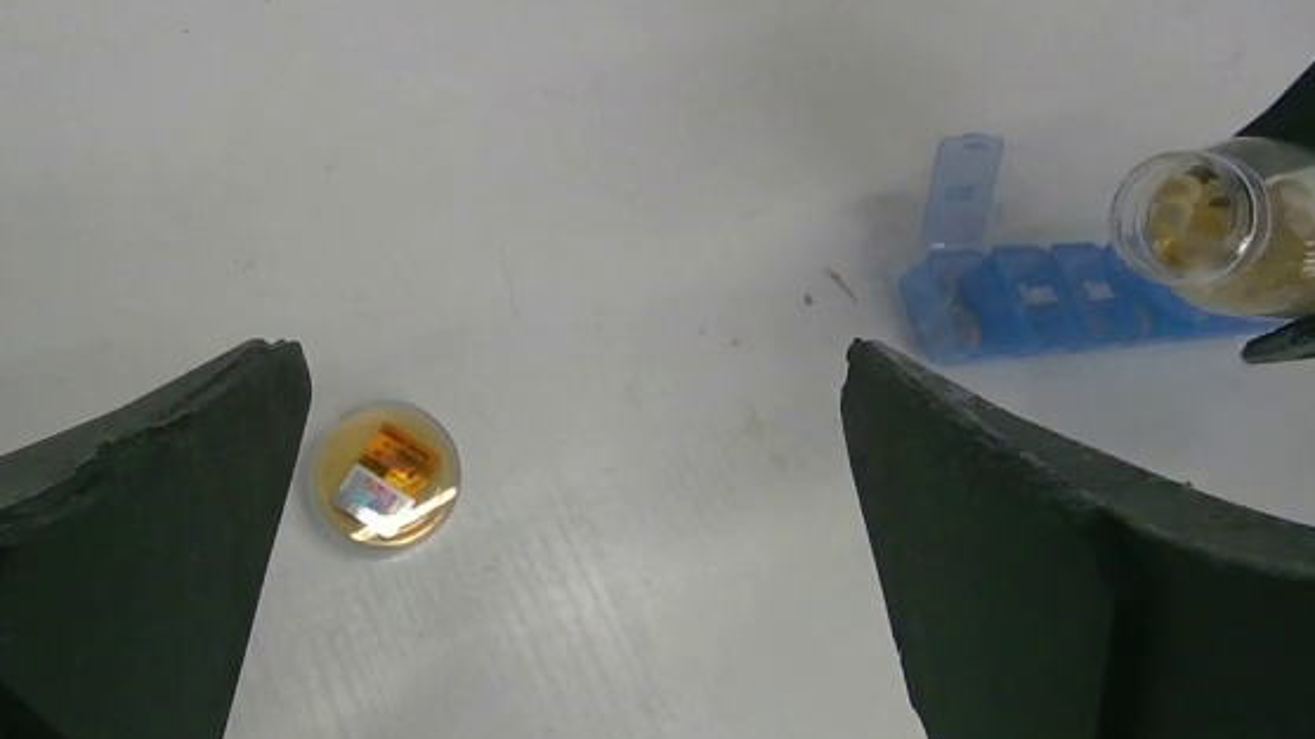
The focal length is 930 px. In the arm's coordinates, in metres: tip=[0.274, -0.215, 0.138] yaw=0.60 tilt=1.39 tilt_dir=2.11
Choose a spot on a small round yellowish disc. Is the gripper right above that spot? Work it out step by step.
Small round yellowish disc: pixel (386, 463)
Spot straight below the gripper: (441, 511)
Offset right in the picture ≈ -0.016 m
Offset up in the picture ≈ 0.010 m
Picture right, in the arm's axes = (cos(yaw), sin(yaw)) = (cos(0.60), sin(0.60)) = (0.825, 0.565)
Picture up, in the arm's axes = (-sin(yaw), cos(yaw)) = (-0.565, 0.825)
Move = offset right * picture right + offset up * picture up = -0.016 * (0.825, 0.565) + 0.010 * (-0.565, 0.825) = (-0.019, -0.001) m
New position = tip + move = (0.274, -0.215) + (-0.019, -0.001) = (0.255, -0.216) m
Length of the move = sqrt((-0.019)^2 + (-0.001)^2) = 0.019 m
Lined up (within 0.02 m)? 0.019 < 0.02, so yes
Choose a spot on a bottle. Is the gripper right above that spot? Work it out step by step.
Bottle: pixel (1219, 223)
Spot straight below the gripper: (441, 511)
Offset right in the picture ≈ 0.184 m
Offset up in the picture ≈ 0.069 m
Picture right, in the arm's axes = (cos(yaw), sin(yaw)) = (cos(0.60), sin(0.60)) = (0.825, 0.565)
Picture up, in the arm's axes = (-sin(yaw), cos(yaw)) = (-0.565, 0.825)
Move = offset right * picture right + offset up * picture up = 0.184 * (0.825, 0.565) + 0.069 * (-0.565, 0.825) = (0.113, 0.161) m
New position = tip + move = (0.274, -0.215) + (0.113, 0.161) = (0.387, -0.054) m
Length of the move = sqrt(0.113^2 + 0.161^2) = 0.197 m
Lined up (within 0.02 m)? 0.197 >= 0.02, so no
